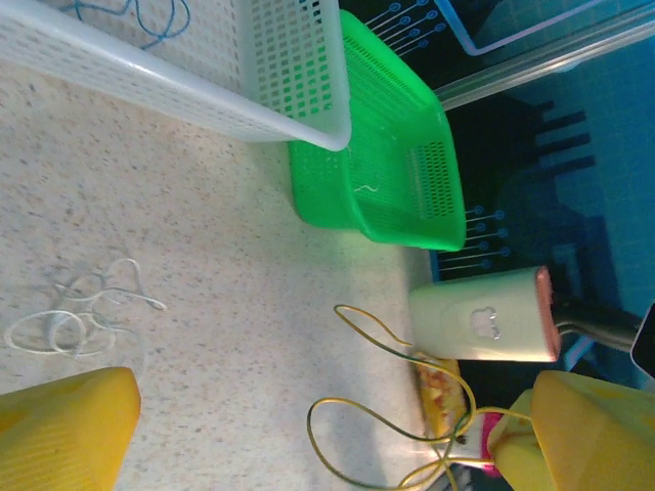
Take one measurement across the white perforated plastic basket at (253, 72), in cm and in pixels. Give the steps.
Real size ≈ 24.6 cm
Edges: (52, 75), (346, 75)
Size in the image = 346 − 52 = 294 px
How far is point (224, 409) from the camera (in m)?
0.340
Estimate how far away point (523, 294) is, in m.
0.563
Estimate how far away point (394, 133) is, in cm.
70.8
